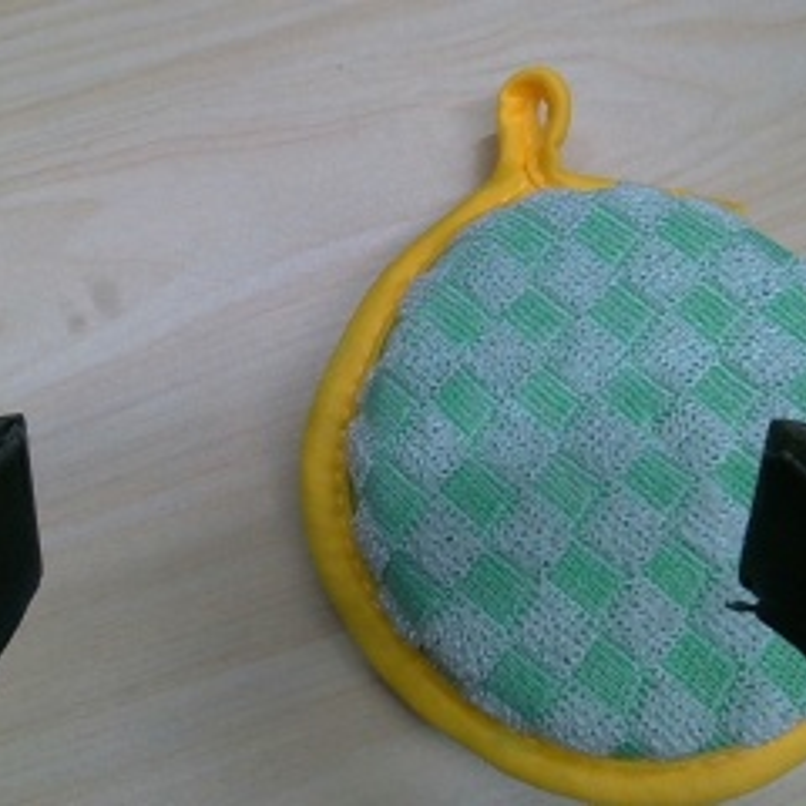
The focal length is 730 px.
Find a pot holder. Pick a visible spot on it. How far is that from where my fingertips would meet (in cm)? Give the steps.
Where the fingertips would meet: at (384, 451), depth ≈ 11.4 cm
Pot holder: at (586, 337), depth ≈ 15.3 cm
Forward = object depth - fingertip depth = 15.3 - 11.4 = 3.9 cm
Right of the fingertips ≈ 4.6 cm
Down from the fingertips ≈ -2.1 cm
Total distance = √(forward² + right² + down²) = √(3.9² + 4.6² + (-2.1)²) = 6.4 cm
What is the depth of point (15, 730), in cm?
15.4
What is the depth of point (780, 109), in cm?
18.3
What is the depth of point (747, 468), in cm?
14.8
